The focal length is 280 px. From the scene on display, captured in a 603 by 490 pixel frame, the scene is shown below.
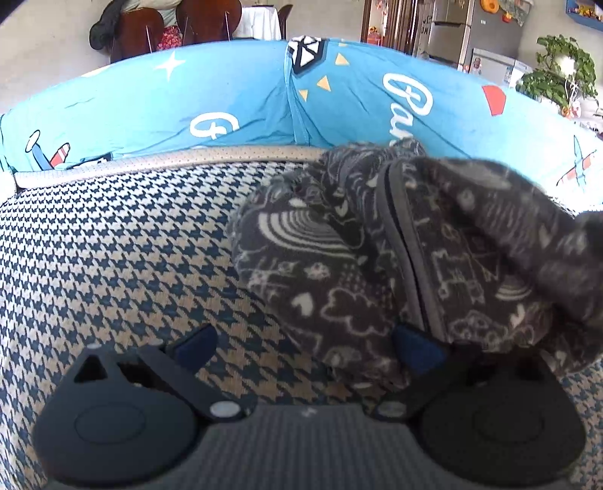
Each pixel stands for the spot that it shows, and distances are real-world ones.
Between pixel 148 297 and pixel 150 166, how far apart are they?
0.24 metres

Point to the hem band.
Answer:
(404, 244)

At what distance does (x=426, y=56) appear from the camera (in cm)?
211.4

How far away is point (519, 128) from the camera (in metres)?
0.38

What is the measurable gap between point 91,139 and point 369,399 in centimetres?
55.2

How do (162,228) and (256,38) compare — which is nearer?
(162,228)

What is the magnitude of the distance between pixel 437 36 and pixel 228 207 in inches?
107.37

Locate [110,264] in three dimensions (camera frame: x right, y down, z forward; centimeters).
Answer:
(-20.0, 1.7, 24.6)

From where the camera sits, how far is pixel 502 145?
39.3 centimetres

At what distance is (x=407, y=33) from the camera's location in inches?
120.88

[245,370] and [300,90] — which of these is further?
[300,90]

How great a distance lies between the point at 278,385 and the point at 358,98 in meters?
0.38

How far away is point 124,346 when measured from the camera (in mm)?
187

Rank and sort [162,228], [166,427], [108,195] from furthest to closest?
[108,195]
[162,228]
[166,427]

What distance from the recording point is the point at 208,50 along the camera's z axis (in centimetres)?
33.7

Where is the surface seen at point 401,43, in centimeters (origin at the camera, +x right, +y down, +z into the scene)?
(147.1, -307.0, 326.3)

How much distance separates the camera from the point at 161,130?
0.38 meters

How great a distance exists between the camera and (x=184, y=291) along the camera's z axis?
9.06 inches
